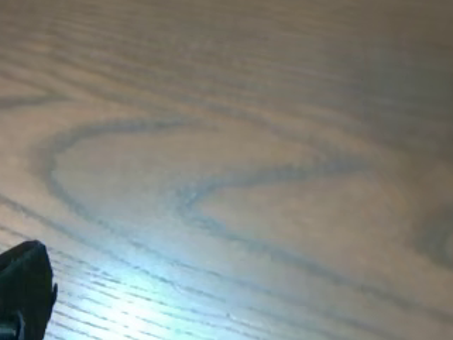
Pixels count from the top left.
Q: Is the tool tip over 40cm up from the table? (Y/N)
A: N
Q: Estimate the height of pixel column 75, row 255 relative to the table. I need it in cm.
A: 0.0cm
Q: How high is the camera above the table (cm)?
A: 26.0cm
